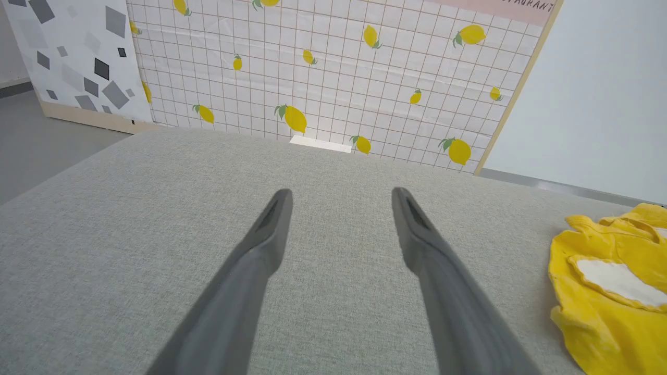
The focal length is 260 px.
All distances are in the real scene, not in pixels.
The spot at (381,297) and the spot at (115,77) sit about 118.1 cm from each other.
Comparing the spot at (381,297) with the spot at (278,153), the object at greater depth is the spot at (278,153).
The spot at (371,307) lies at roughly 18.7 cm from the camera.
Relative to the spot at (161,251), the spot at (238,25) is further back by 56.1 cm.
